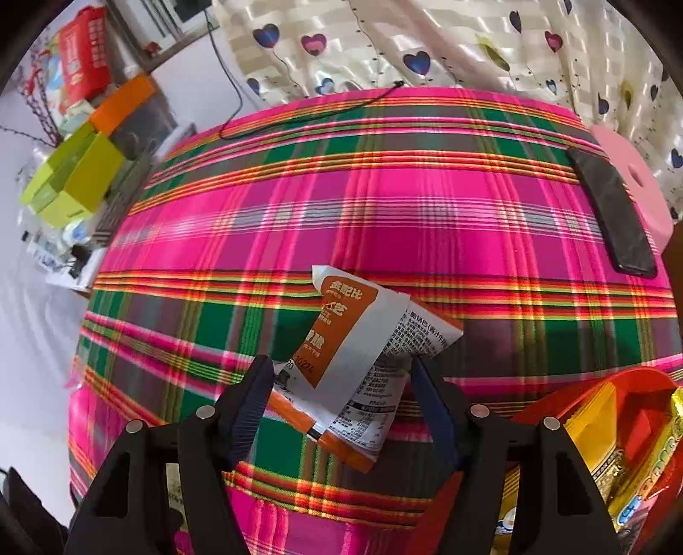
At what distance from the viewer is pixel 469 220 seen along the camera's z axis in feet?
0.591

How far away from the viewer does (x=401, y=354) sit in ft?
0.400

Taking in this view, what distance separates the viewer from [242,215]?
0.241m

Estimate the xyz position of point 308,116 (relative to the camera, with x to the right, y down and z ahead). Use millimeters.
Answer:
(-45, -244, 308)

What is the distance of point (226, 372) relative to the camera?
17.5 centimetres

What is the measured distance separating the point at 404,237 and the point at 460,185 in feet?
0.251

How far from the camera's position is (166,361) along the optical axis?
192 mm

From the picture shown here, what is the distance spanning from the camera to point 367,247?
190 mm

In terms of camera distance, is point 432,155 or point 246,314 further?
point 432,155

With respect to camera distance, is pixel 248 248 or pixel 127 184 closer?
pixel 248 248

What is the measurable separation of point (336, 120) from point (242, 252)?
21.2 centimetres

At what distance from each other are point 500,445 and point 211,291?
226mm

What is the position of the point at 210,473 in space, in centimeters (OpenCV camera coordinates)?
(-3.3, 4.6, 4.8)

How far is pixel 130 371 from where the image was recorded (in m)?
0.199

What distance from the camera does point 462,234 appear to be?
6.96 inches

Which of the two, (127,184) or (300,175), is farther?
(127,184)

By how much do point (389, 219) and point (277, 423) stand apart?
16.9 cm

